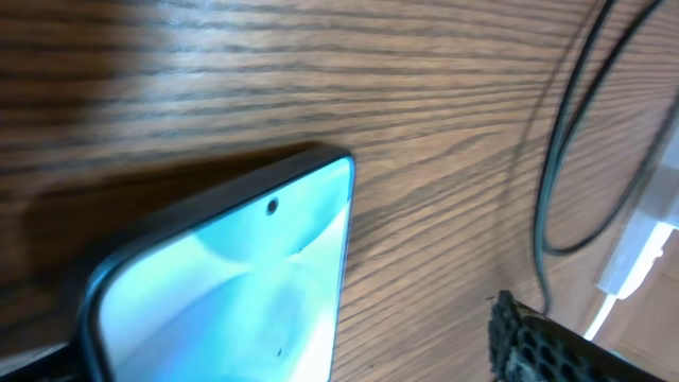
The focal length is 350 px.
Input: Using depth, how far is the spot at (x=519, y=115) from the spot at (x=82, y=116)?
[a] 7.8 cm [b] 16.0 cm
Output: b
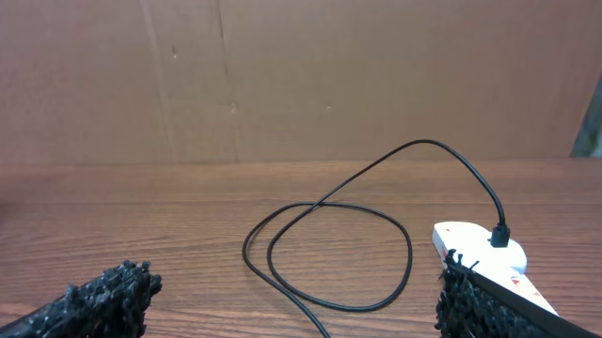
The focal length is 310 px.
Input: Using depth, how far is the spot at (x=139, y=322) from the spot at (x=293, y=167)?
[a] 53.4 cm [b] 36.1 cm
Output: a
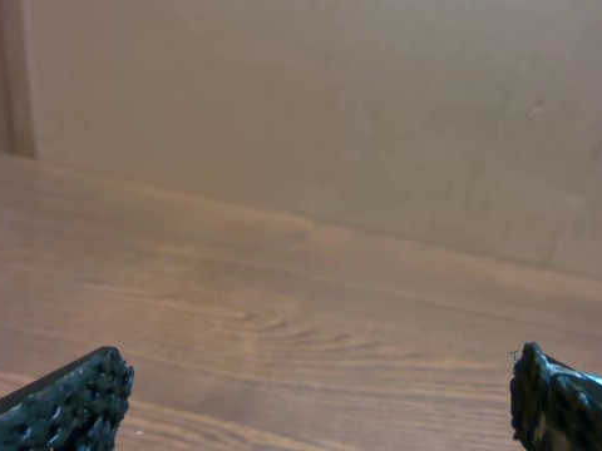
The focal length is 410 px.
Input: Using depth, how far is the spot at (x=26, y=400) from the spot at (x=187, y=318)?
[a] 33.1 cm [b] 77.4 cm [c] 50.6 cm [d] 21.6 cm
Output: a
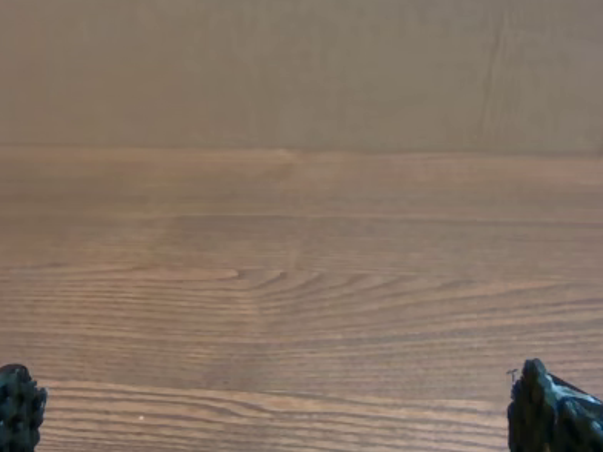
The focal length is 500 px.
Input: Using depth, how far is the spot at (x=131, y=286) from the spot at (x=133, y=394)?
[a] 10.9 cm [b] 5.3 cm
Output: a
